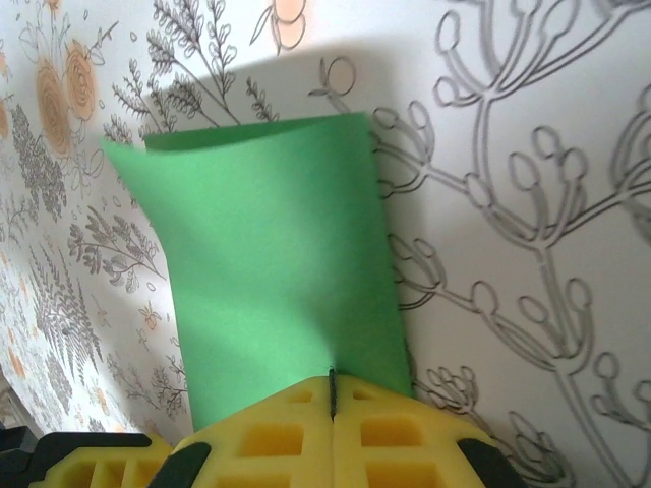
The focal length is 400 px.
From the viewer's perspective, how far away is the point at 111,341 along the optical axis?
0.202m

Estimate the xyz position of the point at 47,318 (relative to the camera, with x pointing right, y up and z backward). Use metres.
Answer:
(-0.210, -0.056, -0.294)

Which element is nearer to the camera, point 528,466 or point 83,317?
point 528,466

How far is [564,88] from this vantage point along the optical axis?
0.052 metres

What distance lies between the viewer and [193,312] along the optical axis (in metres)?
0.133

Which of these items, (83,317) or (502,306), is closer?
(502,306)

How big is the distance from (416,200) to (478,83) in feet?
0.068

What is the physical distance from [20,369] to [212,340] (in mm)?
463

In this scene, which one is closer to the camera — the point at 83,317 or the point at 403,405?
the point at 403,405

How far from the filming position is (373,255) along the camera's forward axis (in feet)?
0.249

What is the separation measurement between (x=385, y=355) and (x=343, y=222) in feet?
0.092

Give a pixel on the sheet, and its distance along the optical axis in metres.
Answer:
[275, 254], 0.090 metres

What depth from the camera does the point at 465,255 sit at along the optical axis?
66 mm

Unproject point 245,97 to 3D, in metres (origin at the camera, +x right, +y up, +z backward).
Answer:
(-0.020, 0.035, -0.093)

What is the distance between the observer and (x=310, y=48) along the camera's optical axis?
0.077 meters

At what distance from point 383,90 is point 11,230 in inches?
13.91

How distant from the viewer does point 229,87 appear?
0.096 meters

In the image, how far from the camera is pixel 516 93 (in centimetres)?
5.5
